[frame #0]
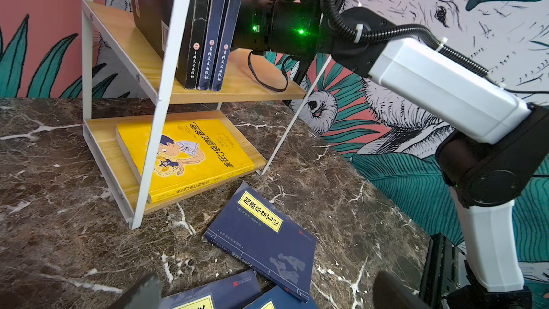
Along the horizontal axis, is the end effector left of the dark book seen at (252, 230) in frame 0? No.
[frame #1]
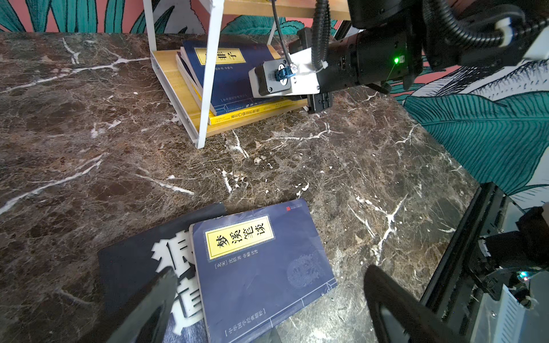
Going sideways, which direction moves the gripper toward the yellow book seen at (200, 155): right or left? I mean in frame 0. left
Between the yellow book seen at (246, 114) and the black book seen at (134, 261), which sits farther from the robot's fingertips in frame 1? yellow book
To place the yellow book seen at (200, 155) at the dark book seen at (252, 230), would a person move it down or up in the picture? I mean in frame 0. down
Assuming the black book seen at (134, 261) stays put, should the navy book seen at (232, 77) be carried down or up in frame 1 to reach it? down
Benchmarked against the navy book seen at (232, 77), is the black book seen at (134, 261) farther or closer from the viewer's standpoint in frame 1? closer
